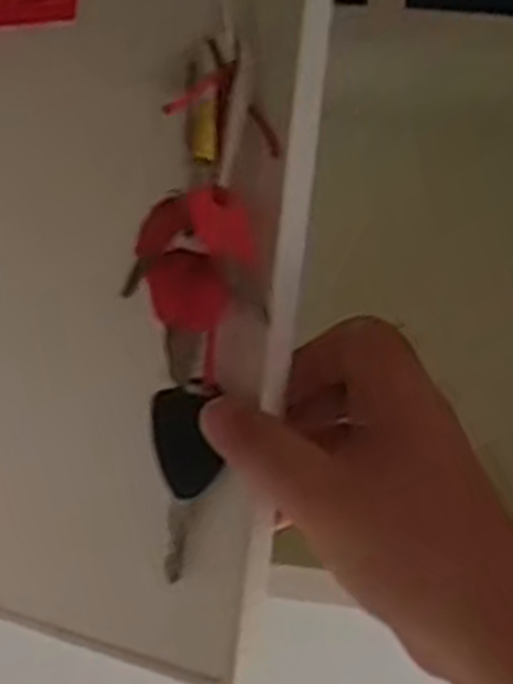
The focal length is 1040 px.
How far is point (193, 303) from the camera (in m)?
0.351
